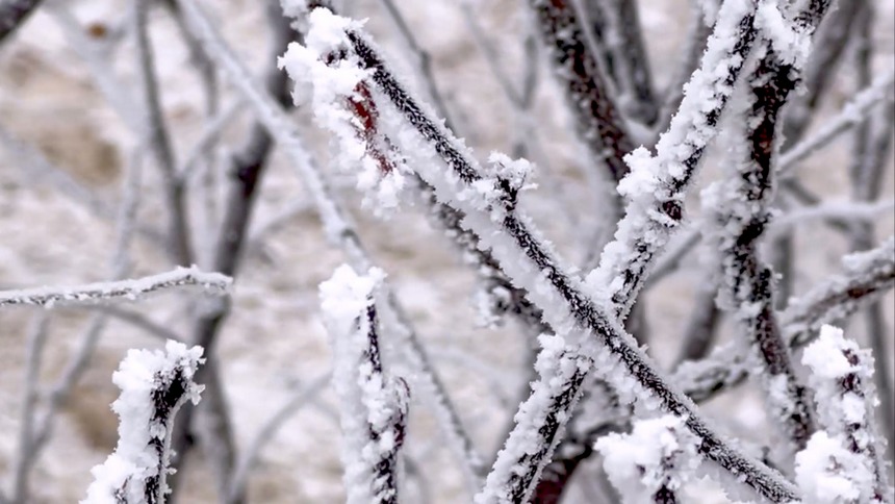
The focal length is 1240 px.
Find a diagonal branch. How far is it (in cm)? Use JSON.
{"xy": [547, 268], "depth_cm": 25.9}
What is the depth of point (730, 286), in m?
0.338
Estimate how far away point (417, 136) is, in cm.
24.8
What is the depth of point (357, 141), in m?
0.242
